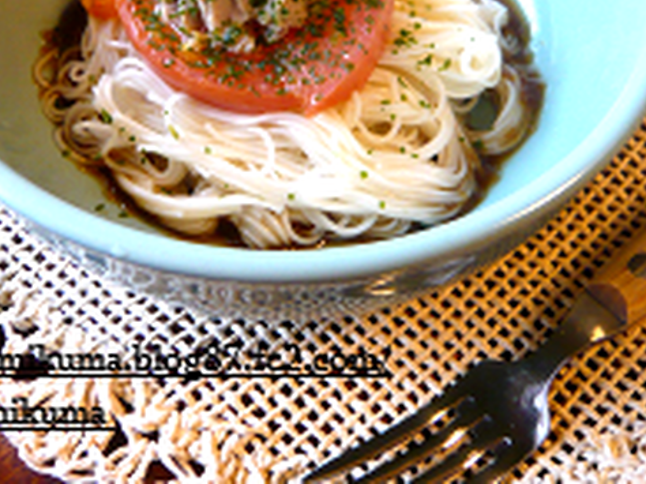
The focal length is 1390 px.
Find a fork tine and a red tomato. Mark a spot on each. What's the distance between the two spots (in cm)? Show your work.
Fork tine: pixel (386, 438), depth ≈ 31.1 cm
Red tomato: pixel (266, 66), depth ≈ 35.5 cm
Offset in the image plane ≈ 8.7 cm
Depth offset = 35.5 - 31.1 = 4.4 cm
Straight-line distance = √(offset in the image plane² + depth offset²) = √(8.7² + 4.4²) = 9.7 cm
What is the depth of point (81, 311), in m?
0.331
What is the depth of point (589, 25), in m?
0.352
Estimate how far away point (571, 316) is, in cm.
32.5
